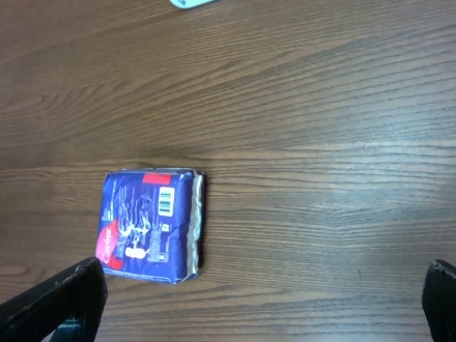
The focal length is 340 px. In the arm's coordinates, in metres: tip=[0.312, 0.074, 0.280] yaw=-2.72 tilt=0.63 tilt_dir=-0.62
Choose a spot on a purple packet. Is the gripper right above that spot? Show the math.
Purple packet: pixel (148, 228)
Going straight down, the gripper lands at: (354, 214)
Error right in the image ≈ -0.233 m
Error up in the image ≈ -0.023 m
Image right, in the arm's axes = (cos(yaw), sin(yaw)) = (cos(-2.72), sin(-2.72)) = (-0.912, -0.409)
Image up, in the arm's axes = (-sin(yaw), cos(yaw)) = (0.409, -0.912)
Move = error right * image right + error up * image up = -0.233 * (-0.912, -0.409) + (-0.023) * (0.409, -0.912) = (0.203, 0.116) m
Target = tip + move = (0.312, 0.074) + (0.203, 0.116) = (0.515, 0.190) m
Length of the move = sqrt(0.203^2 + 0.116^2) = 0.234 m
Lined up (within 0.02 m)? 0.234 >= 0.02, so no
